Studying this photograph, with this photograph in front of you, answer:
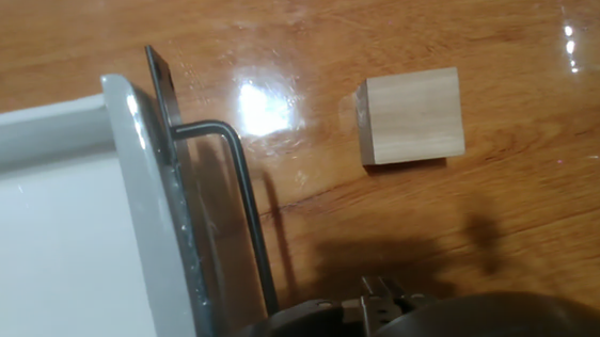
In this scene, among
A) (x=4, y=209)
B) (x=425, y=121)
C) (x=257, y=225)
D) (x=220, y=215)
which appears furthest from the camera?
(x=220, y=215)

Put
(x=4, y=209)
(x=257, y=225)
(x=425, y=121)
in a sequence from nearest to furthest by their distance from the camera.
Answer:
(x=257, y=225)
(x=4, y=209)
(x=425, y=121)

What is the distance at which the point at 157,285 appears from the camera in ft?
0.609

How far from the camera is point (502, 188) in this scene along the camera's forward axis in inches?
15.05

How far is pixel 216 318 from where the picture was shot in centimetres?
20.8

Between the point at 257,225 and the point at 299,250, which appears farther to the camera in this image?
the point at 299,250

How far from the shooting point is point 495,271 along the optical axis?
38.2cm

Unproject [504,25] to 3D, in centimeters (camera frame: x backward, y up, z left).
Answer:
(-38.2, 11.2, -16.0)

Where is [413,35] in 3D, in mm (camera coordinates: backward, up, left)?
(-379, 103, -88)

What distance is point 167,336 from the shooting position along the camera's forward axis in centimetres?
18.5

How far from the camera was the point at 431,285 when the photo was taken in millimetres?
380

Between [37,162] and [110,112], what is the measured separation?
0.336ft

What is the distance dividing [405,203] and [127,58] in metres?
0.241

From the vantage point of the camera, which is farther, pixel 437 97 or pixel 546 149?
pixel 546 149

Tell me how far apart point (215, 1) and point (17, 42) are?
152 millimetres

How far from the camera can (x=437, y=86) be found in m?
0.321

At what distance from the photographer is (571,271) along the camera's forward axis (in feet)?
1.262

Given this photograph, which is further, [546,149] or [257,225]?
[546,149]

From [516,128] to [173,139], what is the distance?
0.287 m

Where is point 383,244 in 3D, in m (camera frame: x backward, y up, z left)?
(-0.378, -0.060, -0.066)

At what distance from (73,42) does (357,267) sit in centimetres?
27.7

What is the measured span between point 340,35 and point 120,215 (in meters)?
0.214

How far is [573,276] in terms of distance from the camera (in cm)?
38.5
